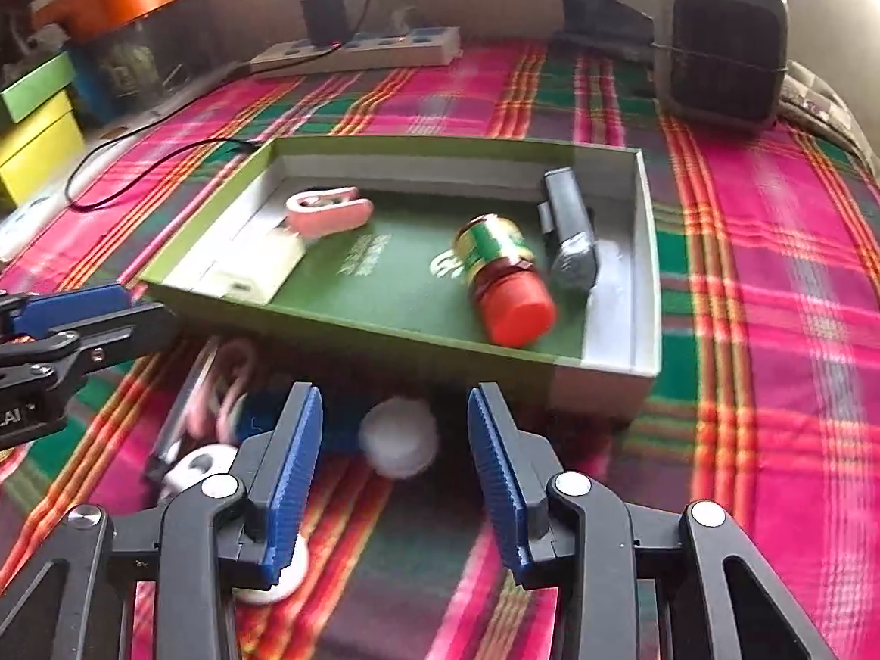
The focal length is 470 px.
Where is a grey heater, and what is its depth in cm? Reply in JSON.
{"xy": [722, 47], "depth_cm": 25.7}
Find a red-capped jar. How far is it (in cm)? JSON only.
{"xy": [499, 278], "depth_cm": 18.7}
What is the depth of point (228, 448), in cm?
16.8
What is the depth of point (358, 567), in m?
0.142
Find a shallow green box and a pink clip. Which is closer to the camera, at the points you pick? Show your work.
Shallow green box: at (348, 331), depth ≈ 17.7 cm
Pink clip: at (330, 213), depth ≈ 25.4 cm
Comparison: 17.7 < 25.4
Closer to the camera: shallow green box
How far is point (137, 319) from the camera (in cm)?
15.7
